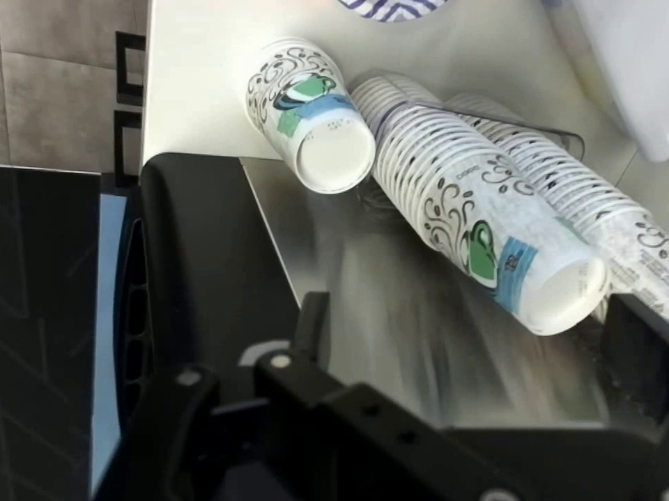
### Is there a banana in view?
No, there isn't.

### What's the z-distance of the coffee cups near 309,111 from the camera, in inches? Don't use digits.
Fourteen inches

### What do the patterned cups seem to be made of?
They seem to be made of paper.

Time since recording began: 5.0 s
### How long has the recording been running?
It has been running for 5.0 seconds.

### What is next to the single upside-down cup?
Long stacks of similar patterned cups are next to it.

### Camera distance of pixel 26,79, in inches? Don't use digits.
Forty-seven inches

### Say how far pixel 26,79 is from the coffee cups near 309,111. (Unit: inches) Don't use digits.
Forty-four inches

